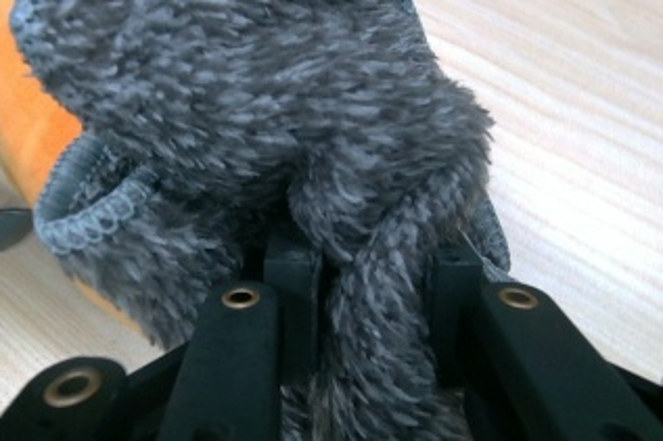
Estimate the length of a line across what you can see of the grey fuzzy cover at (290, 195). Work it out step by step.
Real size ≈ 8.3 cm
Opposite edges: (42, 195), (484, 195)
Size in pixels = 484 - 42 = 442 px
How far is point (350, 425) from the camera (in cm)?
7.4
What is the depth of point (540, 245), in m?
0.190
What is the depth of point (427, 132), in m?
0.076
